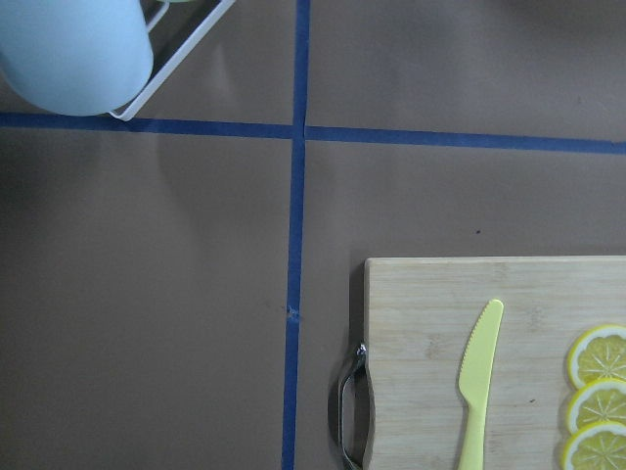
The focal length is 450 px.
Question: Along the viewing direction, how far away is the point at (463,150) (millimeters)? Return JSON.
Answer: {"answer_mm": 337}

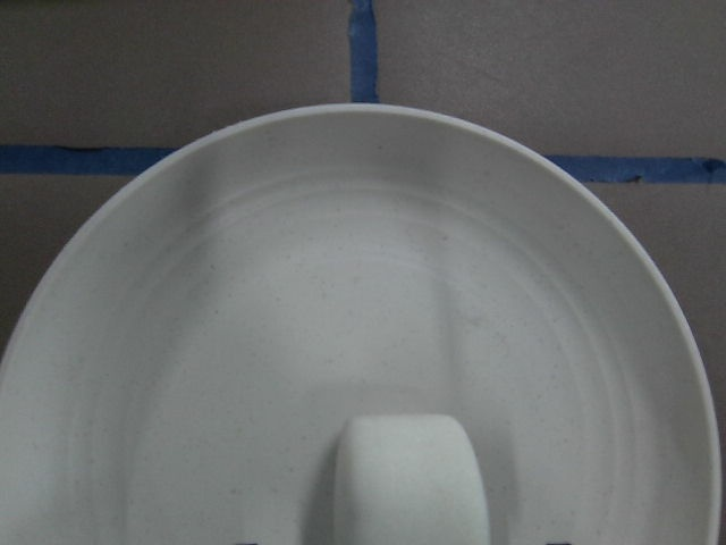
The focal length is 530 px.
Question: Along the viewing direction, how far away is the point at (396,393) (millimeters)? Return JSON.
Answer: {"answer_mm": 173}

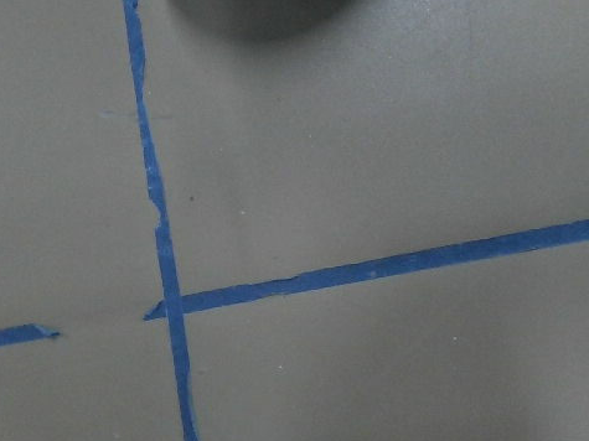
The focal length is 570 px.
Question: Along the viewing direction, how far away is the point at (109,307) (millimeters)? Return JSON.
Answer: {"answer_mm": 336}

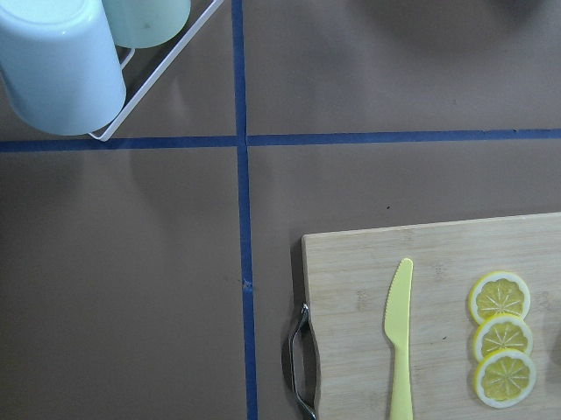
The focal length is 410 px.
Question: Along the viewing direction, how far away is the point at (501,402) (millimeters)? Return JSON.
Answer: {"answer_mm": 387}

